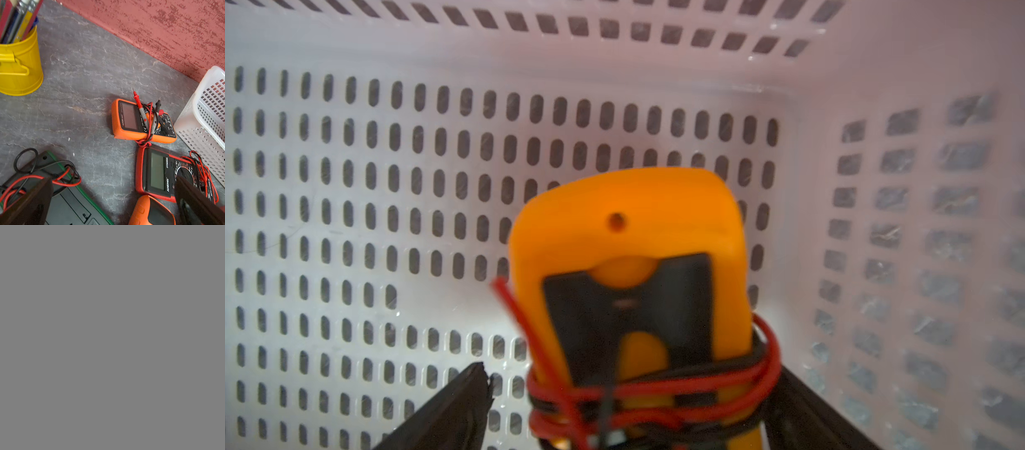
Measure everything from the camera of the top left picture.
Relative to where the gripper currently aims, the face-down green-edged meter at pixel x=70, y=206 lies 6 cm to the left and 11 cm down.
The remaining forward travel before the fingers are even with the face-down green-edged meter at pixel x=70, y=206 is 4 cm.
